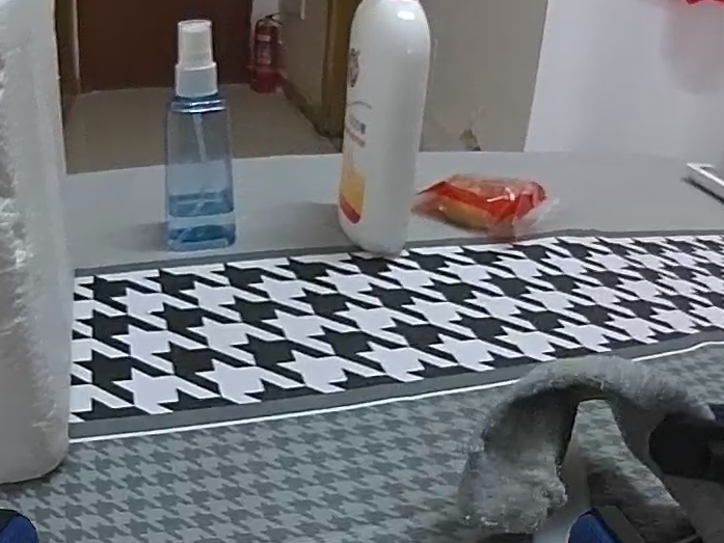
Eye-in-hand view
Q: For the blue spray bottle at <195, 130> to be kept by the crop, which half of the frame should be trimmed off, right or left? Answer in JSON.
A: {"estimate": "right"}
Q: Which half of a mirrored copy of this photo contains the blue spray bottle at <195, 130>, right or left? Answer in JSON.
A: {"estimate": "right"}
